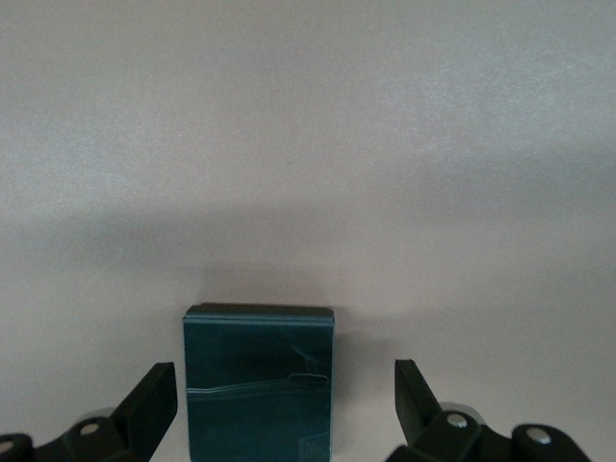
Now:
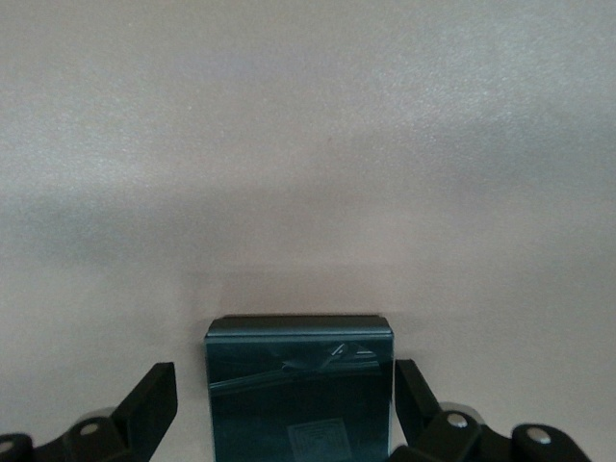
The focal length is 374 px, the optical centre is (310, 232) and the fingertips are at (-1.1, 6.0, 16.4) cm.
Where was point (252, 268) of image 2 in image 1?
[225, 264]
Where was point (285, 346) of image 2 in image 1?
[250, 329]
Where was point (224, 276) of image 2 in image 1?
[203, 271]
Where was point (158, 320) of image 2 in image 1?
[146, 306]
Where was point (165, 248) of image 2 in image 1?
[156, 246]
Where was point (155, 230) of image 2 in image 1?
[149, 231]
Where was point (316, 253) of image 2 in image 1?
[279, 255]
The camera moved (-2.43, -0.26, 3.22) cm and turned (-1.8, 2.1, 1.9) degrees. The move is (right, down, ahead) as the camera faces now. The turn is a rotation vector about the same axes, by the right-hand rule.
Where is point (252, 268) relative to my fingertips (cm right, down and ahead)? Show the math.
Same point in image 1: (225, 264)
Lens distortion: small
Without the rotation = (225, 264) rotated by (1.8, -2.1, -1.9) degrees = (212, 255)
Shift in x = 212 − 252 = -40 px
Pixels from centre = 212 − 310 = -98 px
Depth = (focal length × move right − pixels from centre × move ahead) ÷ shift = (374 × (-2.43) − (-98) × 3.22) ÷ (-40) = (-908.82 − (-315.56)) ÷ (-40) = -593.26 ÷ (-40) = 14.8 cm
Right of the camera = (x − centre x) × depth ÷ focal length = (252 − 310) × 14.8 ÷ 374 = -2.3 cm
Down from the camera = (y − centre y) × depth ÷ focal length = (268 − 232) × 14.8 ÷ 374 = 1.4 cm
Offset = (right, down, depth) − fingertips = (-2.3, 1.4, 14.8) − (-1.1, 6.0, 16.4) = (-1.2, -4.6, -1.6) cm
Between the fingers? no
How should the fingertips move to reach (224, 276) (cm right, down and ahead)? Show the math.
Same point in image 1: (203, 271)
Lens distortion: small
Without the rotation = (203, 271) rotated by (1.8, -2.1, -1.9) degrees = (190, 263)
Shift in x = 190 − 224 = -34 px
Pixels from centre = 190 − 310 = -120 px
Depth = (focal length × move right − pixels from centre × move ahead) ÷ shift = (374 × (-2.43) − (-120) × 3.22) ÷ (-34) = (-908.82 − (-386.4)) ÷ (-34) = -522.42 ÷ (-34) = 15.4 cm
Right of the camera = (x − centre x) × depth ÷ focal length = (224 − 310) × 15.4 ÷ 374 = -3.5 cm
Down from the camera = (y − centre y) × depth ÷ focal length = (276 − 232) × 15.4 ÷ 374 = 1.8 cm
Offset = (right, down, depth) − fingertips = (-3.5, 1.8, 15.4) − (-1.1, 6.0, 16.4) = (-2.4, -4.2, -1.0) cm
Between the fingers? no
